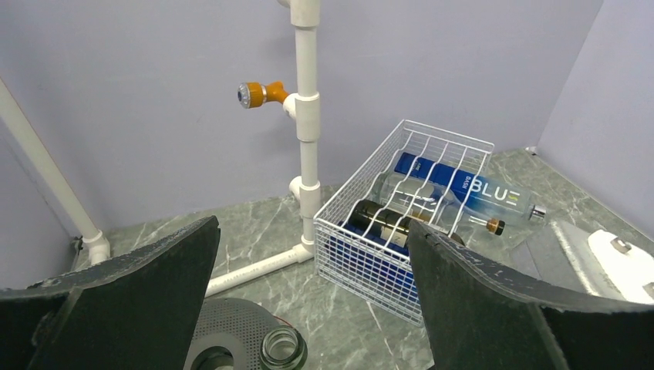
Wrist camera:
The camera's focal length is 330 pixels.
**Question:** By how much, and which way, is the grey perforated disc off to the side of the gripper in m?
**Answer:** 0.124 m to the left

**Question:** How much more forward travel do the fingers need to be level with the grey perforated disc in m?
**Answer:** 0.064 m

